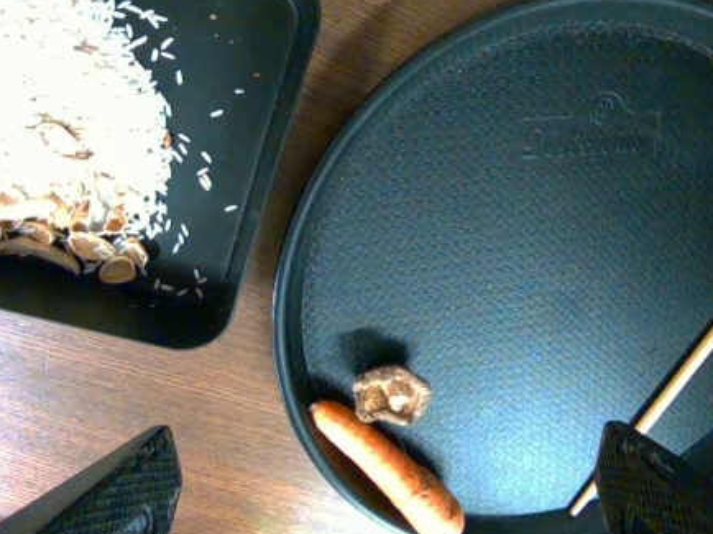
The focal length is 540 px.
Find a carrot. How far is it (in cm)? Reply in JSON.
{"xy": [414, 490], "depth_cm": 32.7}
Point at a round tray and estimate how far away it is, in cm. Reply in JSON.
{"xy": [564, 183], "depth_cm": 30.6}
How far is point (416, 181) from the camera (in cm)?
29.2
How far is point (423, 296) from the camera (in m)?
0.315
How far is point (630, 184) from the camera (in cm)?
31.3
